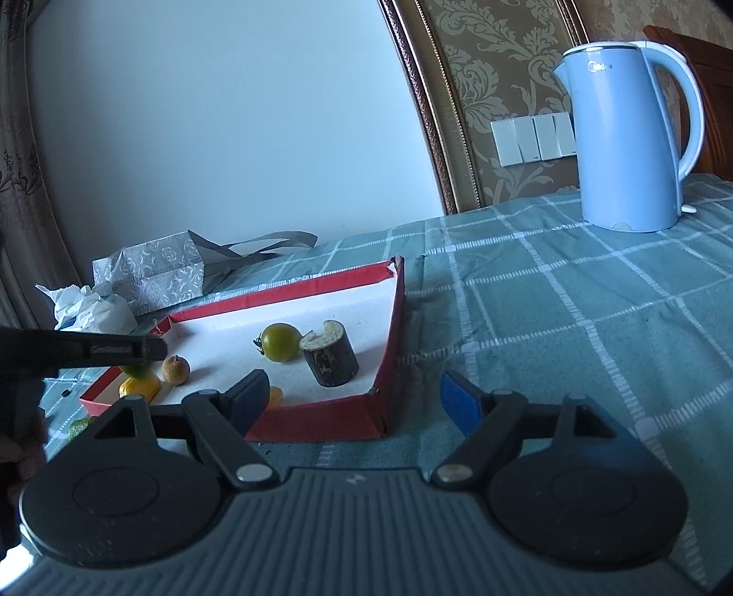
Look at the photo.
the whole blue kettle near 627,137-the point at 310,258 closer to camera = The whole blue kettle near 627,137
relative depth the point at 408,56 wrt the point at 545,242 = 6.6 inches
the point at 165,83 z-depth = 26.9 inches
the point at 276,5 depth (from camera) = 22.3 inches
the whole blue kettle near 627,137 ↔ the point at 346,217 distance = 23.8 inches
